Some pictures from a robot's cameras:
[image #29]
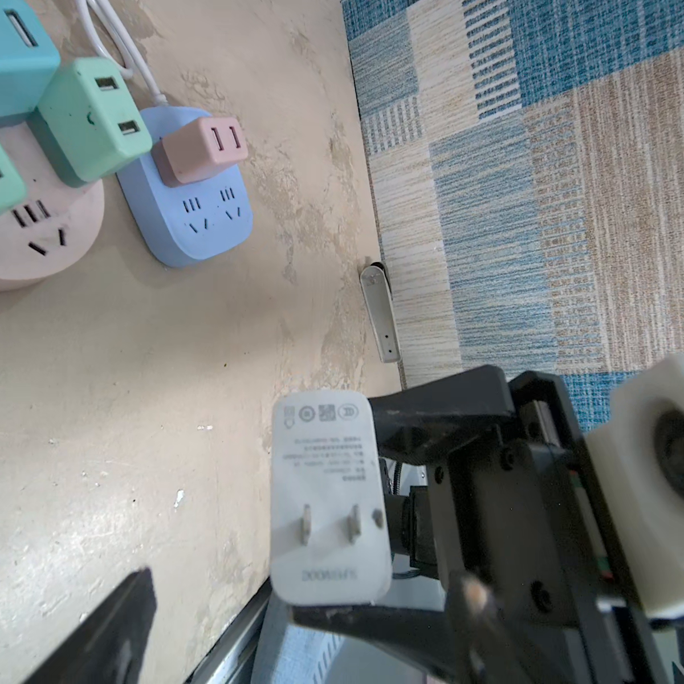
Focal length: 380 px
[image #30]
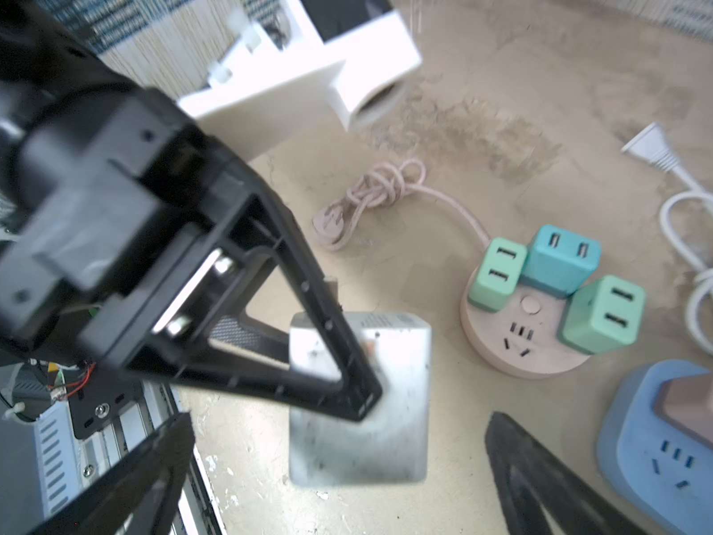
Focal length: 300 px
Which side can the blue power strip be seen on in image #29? Left.
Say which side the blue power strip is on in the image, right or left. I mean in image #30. Right.
